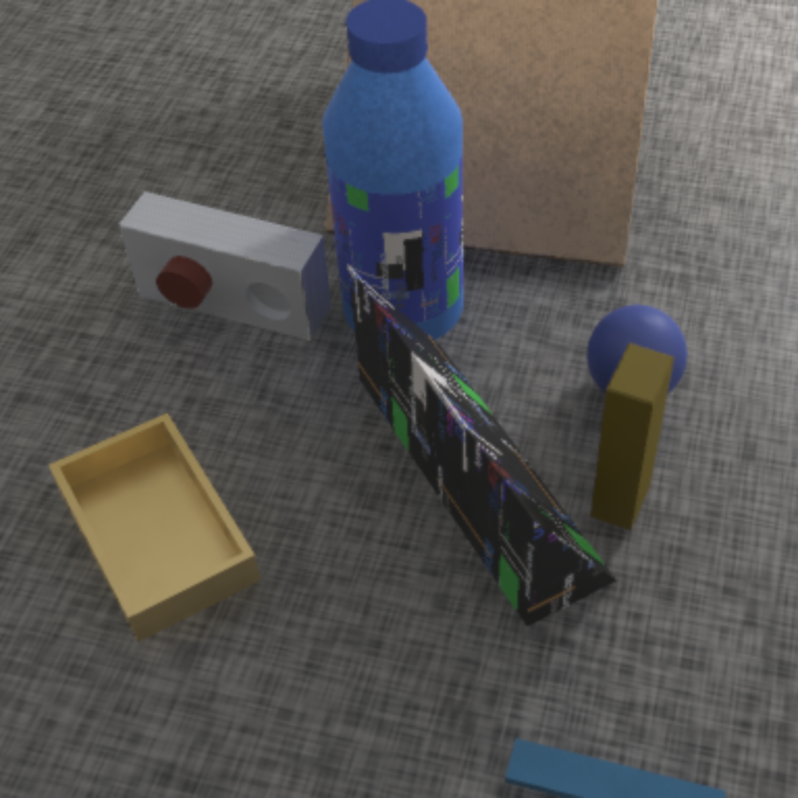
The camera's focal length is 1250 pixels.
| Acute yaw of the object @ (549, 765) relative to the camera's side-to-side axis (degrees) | 18 |
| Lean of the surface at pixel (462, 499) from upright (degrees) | 0 |
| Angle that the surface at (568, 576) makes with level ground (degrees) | 90 |
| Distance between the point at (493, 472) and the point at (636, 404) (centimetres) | 6 |
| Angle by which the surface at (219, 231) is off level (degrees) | 0 |
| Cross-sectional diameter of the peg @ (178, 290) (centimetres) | 2 |
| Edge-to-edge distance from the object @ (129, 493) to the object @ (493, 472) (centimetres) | 8 |
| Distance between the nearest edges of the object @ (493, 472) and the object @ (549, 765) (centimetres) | 5 |
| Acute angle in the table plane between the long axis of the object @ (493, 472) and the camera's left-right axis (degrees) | 63 |
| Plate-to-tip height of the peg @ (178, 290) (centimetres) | 1 |
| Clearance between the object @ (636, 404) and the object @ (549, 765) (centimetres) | 10 |
